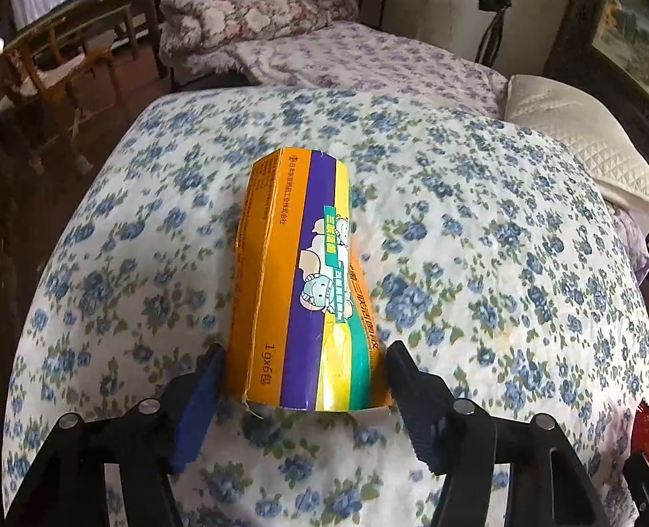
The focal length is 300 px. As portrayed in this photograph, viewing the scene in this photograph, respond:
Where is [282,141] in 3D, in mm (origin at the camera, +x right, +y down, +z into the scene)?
(-29, -87, 198)

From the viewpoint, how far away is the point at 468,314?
13.7 centimetres

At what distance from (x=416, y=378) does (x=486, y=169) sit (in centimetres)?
19.0

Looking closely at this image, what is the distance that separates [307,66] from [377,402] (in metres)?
0.774

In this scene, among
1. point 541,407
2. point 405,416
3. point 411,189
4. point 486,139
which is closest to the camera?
point 405,416

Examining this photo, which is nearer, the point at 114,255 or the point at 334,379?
the point at 334,379

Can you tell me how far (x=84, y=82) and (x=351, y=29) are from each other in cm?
211.0

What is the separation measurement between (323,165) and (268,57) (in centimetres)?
80.7

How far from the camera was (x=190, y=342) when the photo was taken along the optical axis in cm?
12.1

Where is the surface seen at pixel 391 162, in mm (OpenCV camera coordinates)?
(46, -70, 193)

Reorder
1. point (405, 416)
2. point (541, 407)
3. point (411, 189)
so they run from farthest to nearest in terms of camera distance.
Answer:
1. point (411, 189)
2. point (541, 407)
3. point (405, 416)

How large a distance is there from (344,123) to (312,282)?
0.530 feet

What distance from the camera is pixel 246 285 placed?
10.9 centimetres

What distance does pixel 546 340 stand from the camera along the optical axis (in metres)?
0.130

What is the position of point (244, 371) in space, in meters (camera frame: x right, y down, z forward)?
(-0.027, 0.036, 0.093)

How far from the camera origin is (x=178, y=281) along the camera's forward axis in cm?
13.6

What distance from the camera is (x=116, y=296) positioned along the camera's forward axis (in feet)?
0.421

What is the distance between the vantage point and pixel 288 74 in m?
0.645

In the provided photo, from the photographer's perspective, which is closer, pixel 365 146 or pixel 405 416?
pixel 405 416

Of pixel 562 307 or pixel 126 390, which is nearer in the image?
pixel 126 390

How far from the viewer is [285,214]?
11.4cm

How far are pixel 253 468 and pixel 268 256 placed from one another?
0.086m

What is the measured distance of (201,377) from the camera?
84 mm
